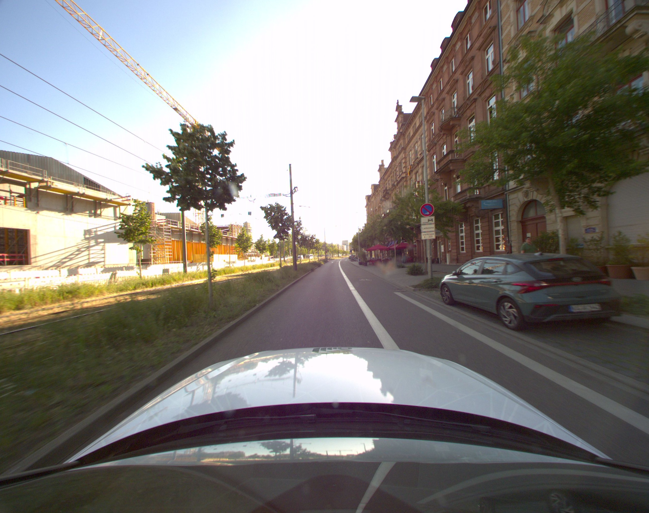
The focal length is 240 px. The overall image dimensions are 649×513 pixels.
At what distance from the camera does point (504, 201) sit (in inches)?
615

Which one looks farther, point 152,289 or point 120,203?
point 120,203

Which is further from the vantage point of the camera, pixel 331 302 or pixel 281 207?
pixel 281 207

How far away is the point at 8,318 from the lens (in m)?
7.80

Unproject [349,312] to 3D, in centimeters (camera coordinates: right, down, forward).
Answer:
(58, 158, 673)

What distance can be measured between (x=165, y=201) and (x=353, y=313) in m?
5.89

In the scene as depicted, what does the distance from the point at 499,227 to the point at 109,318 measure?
2022 centimetres

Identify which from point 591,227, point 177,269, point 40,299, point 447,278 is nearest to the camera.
point 447,278

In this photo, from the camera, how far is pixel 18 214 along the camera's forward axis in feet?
78.8

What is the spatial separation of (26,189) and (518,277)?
4644 cm

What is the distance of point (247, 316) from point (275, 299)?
2.82 meters

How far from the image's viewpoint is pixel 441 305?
24.7 feet

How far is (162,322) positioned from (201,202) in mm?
3538

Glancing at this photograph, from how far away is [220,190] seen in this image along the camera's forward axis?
6610 mm

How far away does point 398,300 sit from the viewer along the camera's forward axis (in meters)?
8.41

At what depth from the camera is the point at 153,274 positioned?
1905cm

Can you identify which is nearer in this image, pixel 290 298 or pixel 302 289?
pixel 290 298

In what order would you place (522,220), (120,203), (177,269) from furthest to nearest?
(120,203) > (177,269) > (522,220)

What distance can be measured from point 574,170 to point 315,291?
9.29 metres

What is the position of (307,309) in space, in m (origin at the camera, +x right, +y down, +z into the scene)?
(-0.63, 1.59, 7.17)

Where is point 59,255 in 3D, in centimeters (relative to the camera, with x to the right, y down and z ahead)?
(-3012, 1, 2711)

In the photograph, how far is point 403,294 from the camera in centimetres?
996

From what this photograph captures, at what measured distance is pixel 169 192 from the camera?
675 centimetres
